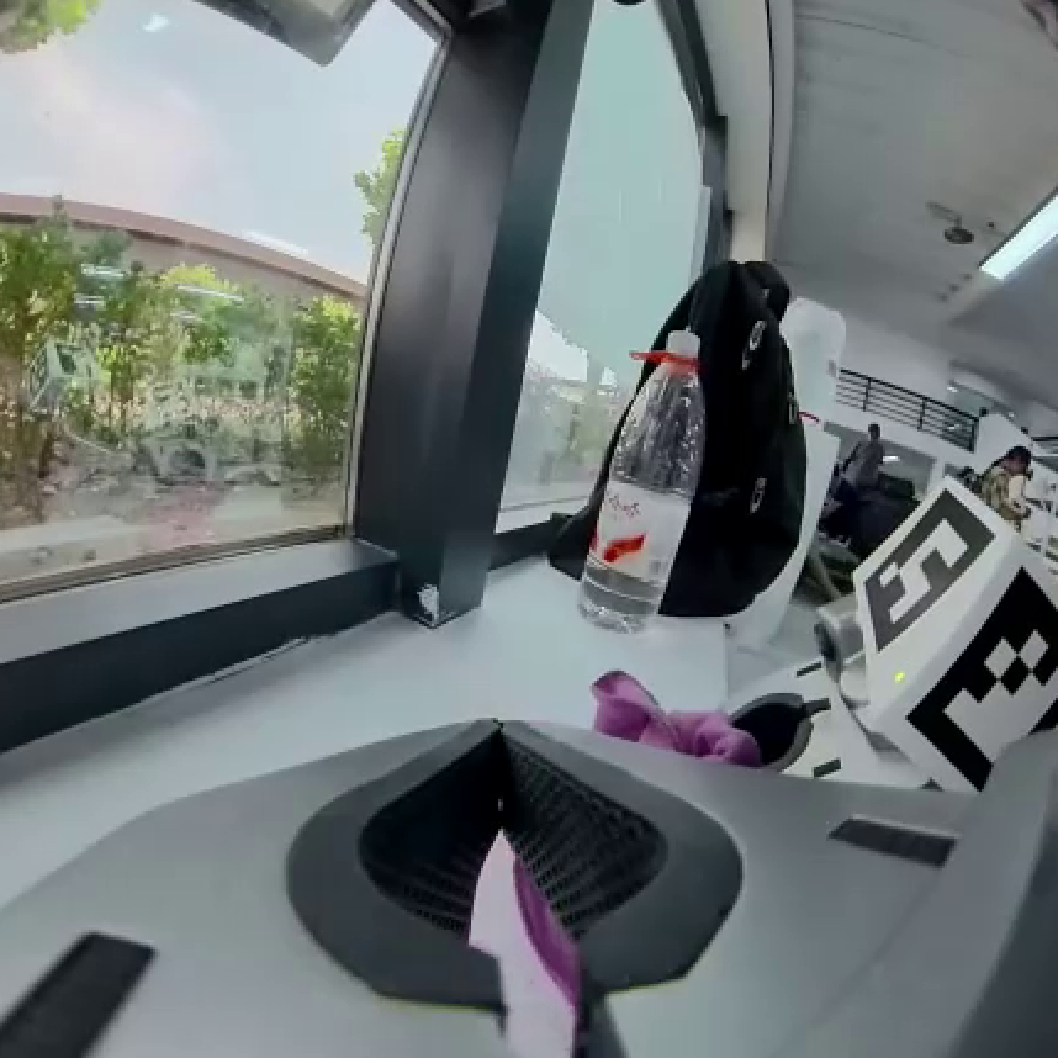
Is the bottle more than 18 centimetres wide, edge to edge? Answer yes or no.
no
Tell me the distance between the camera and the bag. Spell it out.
thirty-six centimetres
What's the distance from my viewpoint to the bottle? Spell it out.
thirty-four centimetres
